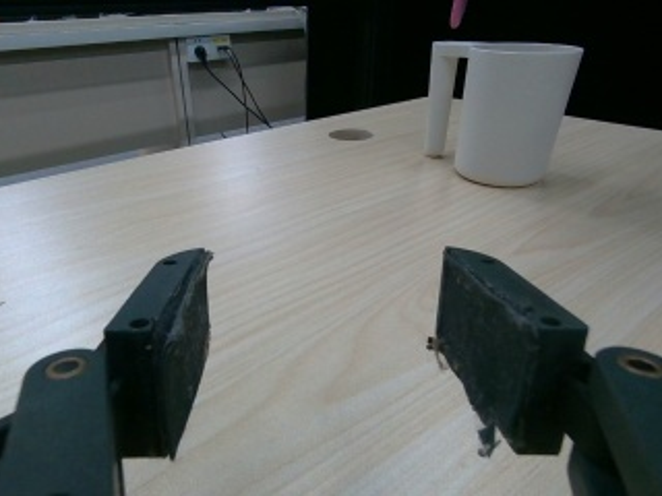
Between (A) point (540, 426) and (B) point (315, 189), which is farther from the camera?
(B) point (315, 189)

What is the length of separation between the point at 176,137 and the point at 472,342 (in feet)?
5.492

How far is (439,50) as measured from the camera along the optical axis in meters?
0.381

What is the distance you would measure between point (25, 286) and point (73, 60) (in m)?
1.345

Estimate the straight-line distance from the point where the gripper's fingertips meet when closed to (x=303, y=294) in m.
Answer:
0.118

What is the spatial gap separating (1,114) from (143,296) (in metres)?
1.506

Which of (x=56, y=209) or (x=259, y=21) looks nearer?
(x=56, y=209)

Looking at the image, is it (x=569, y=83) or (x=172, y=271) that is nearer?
(x=172, y=271)

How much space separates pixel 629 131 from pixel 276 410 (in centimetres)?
52.3

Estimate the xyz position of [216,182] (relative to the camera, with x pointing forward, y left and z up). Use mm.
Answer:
(367, 96, 54)

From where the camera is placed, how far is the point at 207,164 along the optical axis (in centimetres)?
41.0

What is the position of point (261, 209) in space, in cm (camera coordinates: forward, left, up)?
(32.1, 5.0, 2.8)

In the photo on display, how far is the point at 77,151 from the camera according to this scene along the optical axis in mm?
1384

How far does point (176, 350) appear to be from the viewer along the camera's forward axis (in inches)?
3.04

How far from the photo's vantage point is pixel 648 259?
27.2 cm

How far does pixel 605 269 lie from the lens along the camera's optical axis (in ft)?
0.852

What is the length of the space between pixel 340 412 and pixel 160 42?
1565 mm

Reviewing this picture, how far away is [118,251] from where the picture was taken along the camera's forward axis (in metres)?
0.264

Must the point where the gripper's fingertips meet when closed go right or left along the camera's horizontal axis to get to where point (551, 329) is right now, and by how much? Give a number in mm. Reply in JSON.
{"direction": "right", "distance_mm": 34}

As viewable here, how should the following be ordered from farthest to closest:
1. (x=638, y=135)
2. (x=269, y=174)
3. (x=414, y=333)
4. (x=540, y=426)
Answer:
(x=638, y=135), (x=269, y=174), (x=414, y=333), (x=540, y=426)

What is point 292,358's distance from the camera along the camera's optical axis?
18.9 cm

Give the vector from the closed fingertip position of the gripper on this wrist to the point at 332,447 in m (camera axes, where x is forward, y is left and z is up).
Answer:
(0.039, -0.001, -0.060)

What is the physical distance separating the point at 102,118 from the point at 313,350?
4.873ft

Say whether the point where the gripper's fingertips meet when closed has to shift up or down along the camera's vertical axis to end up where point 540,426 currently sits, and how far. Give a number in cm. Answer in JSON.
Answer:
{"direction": "down", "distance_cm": 2.1}

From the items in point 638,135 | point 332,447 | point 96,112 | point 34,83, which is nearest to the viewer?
point 332,447

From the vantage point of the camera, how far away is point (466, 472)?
0.147 m

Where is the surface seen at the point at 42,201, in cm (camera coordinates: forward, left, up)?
(33.1, 22.6, 3.7)
